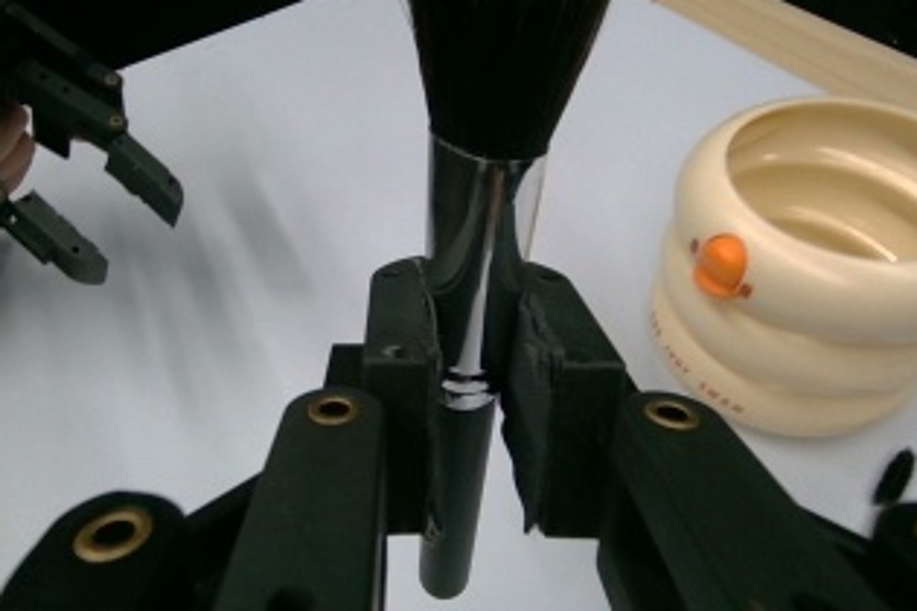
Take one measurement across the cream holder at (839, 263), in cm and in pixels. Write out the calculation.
Physical size ~ 12.4 cm
Opposite edges: (799, 435), (878, 104)
Size in the image = sqrt((878 - 799)**2 + (435 - 104)**2) = 340 px
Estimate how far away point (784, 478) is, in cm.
23.9
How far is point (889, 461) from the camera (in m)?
0.237
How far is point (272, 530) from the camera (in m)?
0.052
